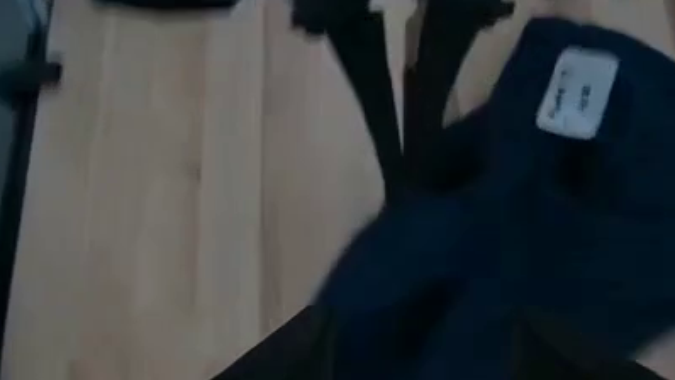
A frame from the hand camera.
How wide does the white label measure? Give it in cm.
=> 3.5
